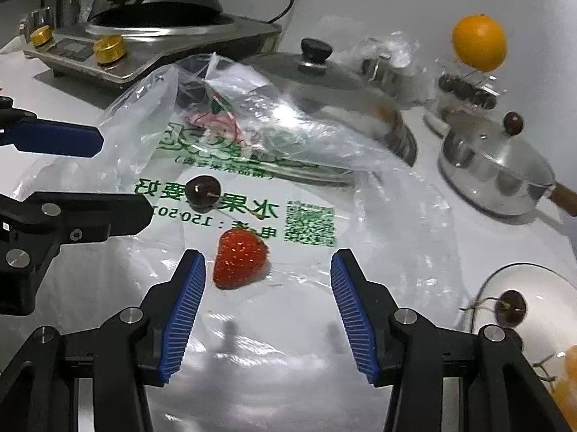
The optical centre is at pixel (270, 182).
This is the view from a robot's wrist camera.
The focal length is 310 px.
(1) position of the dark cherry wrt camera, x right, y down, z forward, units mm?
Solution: (-49, 16, 237)
